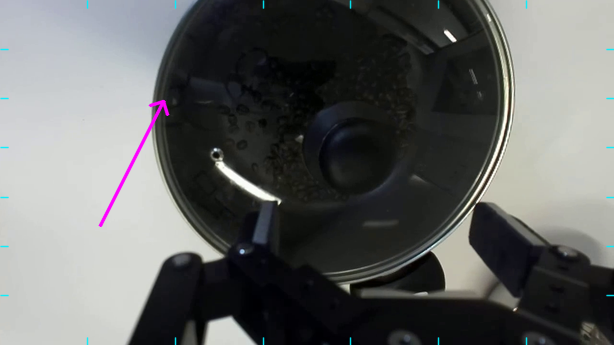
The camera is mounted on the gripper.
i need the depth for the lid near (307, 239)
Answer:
~0.345 meters.
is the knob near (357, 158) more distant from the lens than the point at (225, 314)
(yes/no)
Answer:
Yes.
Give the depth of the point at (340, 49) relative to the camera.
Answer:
~0.324 meters.
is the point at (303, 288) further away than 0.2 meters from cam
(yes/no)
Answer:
No.
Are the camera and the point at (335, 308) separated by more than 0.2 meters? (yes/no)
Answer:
No.
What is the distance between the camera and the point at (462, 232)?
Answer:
~0.450 meters.
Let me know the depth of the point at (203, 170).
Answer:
~0.303 meters.
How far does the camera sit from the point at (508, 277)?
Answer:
~0.133 meters.
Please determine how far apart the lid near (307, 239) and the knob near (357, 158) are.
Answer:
~0.162 meters.
